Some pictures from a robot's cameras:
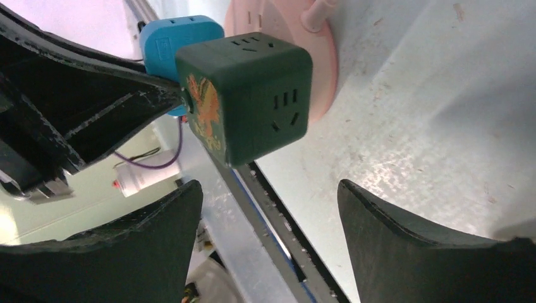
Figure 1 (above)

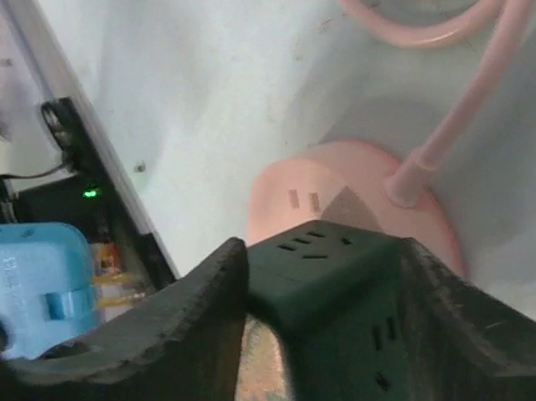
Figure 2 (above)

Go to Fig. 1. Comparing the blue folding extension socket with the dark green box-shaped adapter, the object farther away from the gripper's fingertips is the blue folding extension socket.
